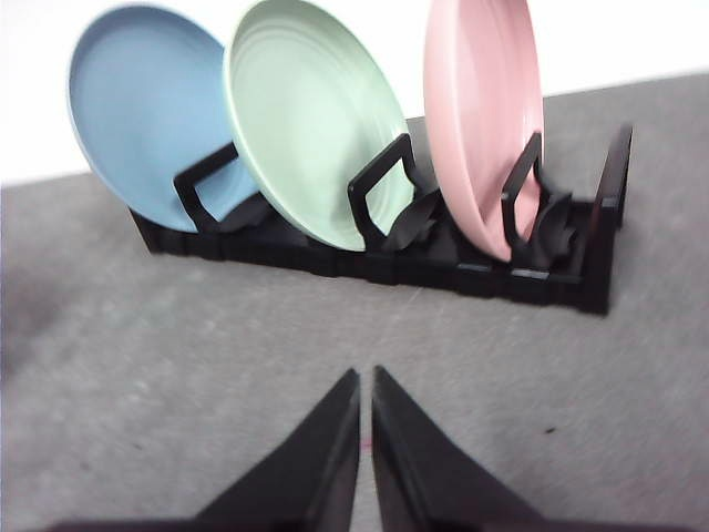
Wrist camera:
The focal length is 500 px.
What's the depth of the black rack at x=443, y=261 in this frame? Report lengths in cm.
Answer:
34.5 cm, roughly.
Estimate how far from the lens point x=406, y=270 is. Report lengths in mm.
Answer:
About 362 mm.
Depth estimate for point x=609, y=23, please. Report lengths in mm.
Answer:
I'd estimate 622 mm.
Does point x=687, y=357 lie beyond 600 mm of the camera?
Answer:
Nope.
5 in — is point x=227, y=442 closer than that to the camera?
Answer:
Nope.
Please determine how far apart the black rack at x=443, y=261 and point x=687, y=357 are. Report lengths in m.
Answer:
approx 0.150 m
